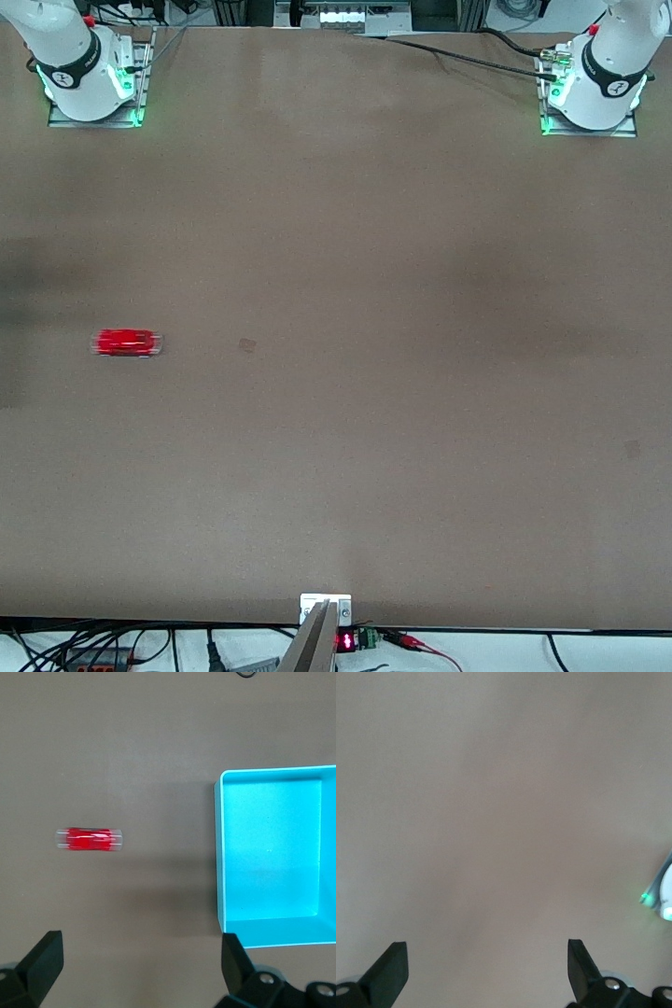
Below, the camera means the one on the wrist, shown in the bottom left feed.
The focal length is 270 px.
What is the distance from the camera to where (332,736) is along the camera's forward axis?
1.799 ft

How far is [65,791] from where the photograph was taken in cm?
54.9

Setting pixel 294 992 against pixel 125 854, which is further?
pixel 125 854

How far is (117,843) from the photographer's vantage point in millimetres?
565

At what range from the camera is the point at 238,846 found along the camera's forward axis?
0.571 metres

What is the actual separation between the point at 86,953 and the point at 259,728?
1.972ft

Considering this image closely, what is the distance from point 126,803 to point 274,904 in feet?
1.255

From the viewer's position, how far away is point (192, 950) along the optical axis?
1.963ft

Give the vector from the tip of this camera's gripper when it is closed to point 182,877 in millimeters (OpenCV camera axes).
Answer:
(44, 19, 414)

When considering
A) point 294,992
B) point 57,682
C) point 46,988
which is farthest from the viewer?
point 57,682

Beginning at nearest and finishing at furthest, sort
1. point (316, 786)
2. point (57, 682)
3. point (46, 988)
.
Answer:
point (46, 988)
point (57, 682)
point (316, 786)

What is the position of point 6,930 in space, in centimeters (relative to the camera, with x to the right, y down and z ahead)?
(-35.5, 19.9, 58.3)

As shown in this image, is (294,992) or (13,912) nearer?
(294,992)

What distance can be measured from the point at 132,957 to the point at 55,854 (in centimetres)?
28.3

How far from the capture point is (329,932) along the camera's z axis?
52.7cm

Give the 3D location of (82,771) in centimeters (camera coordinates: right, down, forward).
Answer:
(-17.4, -13.8, 54.5)

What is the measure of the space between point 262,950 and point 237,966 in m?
0.553

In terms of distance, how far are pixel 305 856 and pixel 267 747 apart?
9.50 inches

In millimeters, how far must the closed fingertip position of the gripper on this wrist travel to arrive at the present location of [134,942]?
464

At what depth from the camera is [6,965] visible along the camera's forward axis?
592 mm

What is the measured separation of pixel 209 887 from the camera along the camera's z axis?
1.907 feet

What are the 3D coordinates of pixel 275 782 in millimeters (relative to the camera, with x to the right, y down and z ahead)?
(219, -117, 556)

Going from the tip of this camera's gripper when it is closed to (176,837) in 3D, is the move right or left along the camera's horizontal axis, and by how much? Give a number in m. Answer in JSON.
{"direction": "right", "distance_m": 0.032}

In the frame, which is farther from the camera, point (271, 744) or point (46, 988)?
point (271, 744)

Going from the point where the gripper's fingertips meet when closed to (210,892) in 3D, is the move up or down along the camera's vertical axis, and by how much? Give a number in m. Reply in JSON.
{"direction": "down", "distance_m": 0.051}

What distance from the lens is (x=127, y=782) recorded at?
550mm

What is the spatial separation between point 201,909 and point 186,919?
0.040 meters
